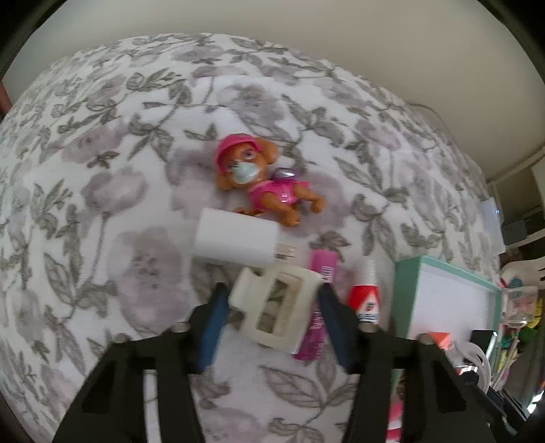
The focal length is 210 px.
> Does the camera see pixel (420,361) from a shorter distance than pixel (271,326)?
Yep.
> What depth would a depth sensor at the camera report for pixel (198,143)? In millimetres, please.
About 153 mm.
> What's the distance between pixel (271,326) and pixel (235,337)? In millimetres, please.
About 32 mm.
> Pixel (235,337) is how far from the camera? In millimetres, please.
About 127 mm.
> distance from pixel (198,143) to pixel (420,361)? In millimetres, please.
About 195 mm.
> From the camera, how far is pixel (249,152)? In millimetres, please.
About 131 mm.
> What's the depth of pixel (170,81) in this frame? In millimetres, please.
About 176 mm.
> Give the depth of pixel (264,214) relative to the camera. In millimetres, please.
About 153 mm.
